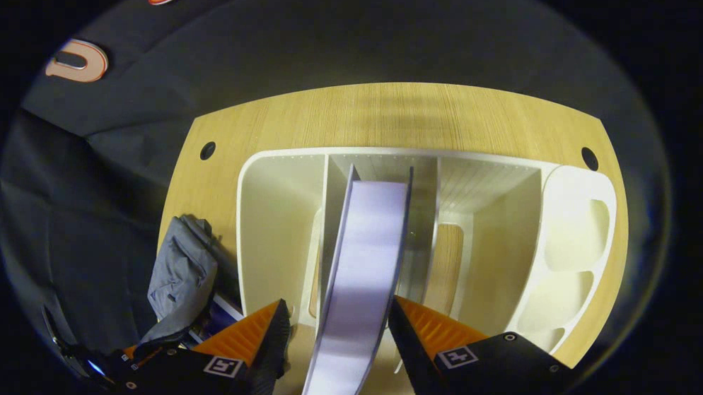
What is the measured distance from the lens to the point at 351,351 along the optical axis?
79mm

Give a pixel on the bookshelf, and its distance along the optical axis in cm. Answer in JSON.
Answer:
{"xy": [283, 234], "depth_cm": 26.9}

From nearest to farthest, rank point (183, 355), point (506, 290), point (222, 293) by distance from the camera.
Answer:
point (183, 355), point (506, 290), point (222, 293)

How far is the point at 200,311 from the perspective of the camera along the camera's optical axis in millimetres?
274

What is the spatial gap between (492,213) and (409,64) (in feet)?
0.961

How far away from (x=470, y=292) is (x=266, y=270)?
0.873ft

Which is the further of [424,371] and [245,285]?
[245,285]

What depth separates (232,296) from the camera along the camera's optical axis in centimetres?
31.5

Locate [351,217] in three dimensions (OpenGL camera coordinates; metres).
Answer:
(0.000, -0.010, -0.098)

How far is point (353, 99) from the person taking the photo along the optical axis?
40.2 centimetres

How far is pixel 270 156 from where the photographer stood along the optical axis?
0.558 ft

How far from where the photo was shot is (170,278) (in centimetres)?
31.6

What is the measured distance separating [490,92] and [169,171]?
3.493 feet

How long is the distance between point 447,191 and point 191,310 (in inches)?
16.51

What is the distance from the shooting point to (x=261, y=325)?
9.4cm

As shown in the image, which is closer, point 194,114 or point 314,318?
point 314,318

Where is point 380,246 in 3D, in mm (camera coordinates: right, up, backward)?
(12, -23, -93)

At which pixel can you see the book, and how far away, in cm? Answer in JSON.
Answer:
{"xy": [360, 284], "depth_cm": 9.0}

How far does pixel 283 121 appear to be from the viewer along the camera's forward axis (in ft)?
1.398
